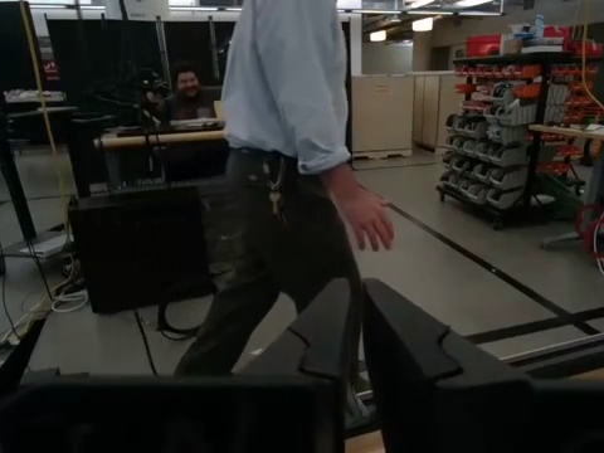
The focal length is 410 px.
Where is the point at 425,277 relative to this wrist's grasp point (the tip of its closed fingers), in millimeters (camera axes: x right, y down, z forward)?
(805, 318, 2545)

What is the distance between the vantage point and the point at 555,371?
0.328 m

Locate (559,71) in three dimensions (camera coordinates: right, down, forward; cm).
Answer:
(204.4, -123.6, 311.1)

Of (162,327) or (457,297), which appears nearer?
(162,327)

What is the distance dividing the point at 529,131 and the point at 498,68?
0.588m

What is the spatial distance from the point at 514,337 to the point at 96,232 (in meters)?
2.176

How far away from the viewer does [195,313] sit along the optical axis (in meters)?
2.254

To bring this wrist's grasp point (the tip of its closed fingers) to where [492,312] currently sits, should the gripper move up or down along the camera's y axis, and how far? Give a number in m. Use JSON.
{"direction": "down", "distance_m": 0.460}

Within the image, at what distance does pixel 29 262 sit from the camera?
2914 millimetres

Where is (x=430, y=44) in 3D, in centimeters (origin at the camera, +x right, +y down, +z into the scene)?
(182.4, -256.9, 566.0)

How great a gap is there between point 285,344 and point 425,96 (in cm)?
645.5

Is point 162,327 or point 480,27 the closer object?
point 162,327

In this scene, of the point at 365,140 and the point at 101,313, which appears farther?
the point at 365,140

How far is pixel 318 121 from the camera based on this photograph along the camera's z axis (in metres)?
0.754

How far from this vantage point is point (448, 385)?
55 mm

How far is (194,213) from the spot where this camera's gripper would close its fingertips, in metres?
2.240

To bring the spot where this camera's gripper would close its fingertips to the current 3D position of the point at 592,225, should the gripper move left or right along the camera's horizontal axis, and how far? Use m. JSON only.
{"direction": "right", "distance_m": 1.979}

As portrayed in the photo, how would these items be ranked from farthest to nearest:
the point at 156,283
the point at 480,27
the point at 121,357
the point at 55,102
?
the point at 480,27 > the point at 55,102 > the point at 156,283 > the point at 121,357

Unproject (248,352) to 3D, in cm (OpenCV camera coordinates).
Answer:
(-25.1, 59.8, 193.4)

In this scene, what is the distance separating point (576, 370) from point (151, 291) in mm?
2277

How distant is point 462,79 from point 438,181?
1.286 metres

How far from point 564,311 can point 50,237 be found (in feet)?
10.864

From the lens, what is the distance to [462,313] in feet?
7.261

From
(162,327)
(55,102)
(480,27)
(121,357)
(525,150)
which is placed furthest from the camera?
(480,27)

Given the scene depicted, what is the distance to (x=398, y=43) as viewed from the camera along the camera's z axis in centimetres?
564.2

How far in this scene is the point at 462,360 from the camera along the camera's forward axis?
0.062 meters

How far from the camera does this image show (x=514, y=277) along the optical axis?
255.6cm
